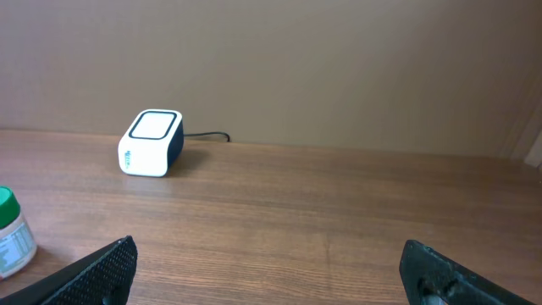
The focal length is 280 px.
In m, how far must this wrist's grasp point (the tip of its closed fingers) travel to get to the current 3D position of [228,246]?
0.272

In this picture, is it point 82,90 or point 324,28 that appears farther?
point 82,90

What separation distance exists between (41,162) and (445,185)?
0.768 m

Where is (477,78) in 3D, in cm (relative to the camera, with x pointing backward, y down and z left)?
(-56.0, -15.0, -43.0)

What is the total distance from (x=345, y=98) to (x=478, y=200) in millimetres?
305

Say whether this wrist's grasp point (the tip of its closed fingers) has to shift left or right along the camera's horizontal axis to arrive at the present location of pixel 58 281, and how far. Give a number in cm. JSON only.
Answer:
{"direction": "left", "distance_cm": 4.8}

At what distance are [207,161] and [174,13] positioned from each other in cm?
29.9

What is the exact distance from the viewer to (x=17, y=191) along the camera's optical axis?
43.8 cm

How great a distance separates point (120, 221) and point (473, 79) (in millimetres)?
700

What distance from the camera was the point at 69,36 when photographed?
567 mm

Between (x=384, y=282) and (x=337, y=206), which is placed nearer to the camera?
(x=384, y=282)

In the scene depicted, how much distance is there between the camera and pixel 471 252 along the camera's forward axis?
0.356m

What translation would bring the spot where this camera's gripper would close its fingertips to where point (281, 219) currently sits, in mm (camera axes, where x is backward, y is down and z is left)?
(-305, 65, -19)

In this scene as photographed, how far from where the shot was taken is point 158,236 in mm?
357

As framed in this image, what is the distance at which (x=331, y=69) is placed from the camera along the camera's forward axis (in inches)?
22.37

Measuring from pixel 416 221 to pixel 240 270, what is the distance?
274 millimetres

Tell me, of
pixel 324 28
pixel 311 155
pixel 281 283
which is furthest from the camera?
pixel 311 155

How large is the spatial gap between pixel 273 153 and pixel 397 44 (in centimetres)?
33.3

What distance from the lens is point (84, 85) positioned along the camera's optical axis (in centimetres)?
61.3

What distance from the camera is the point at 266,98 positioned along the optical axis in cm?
60.3

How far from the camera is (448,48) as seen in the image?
53.9 cm

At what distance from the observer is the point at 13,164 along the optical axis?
0.513 m

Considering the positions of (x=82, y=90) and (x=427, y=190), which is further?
(x=82, y=90)

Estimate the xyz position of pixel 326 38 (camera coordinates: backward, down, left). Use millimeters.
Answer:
(-542, -224, -115)

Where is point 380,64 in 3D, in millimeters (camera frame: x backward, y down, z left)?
(-559, -177, -229)

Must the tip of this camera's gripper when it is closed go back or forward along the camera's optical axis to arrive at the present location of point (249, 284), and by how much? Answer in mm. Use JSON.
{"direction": "forward", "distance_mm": 204}

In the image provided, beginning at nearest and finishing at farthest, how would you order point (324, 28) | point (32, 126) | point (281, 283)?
point (281, 283) → point (324, 28) → point (32, 126)
